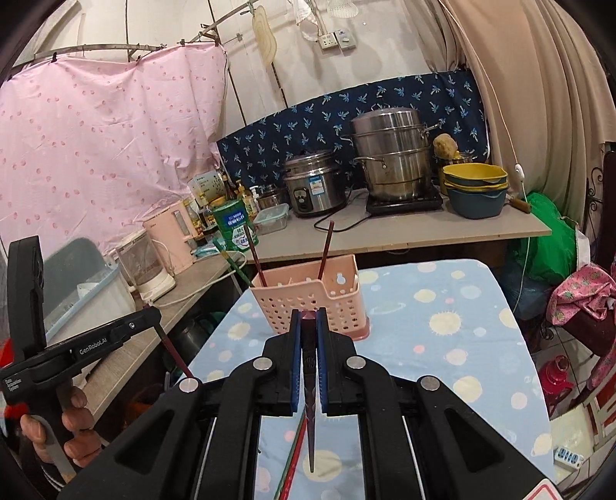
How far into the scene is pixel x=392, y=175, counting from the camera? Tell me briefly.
Roughly 728 millimetres from the viewpoint.

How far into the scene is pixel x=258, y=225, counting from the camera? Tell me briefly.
Roughly 957 millimetres from the viewpoint.

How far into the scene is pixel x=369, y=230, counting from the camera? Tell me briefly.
Roughly 747 millimetres from the viewpoint.

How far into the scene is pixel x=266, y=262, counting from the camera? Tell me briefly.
Roughly 809 millimetres from the viewpoint.

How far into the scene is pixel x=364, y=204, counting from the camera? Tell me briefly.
Roughly 996 millimetres from the viewpoint.

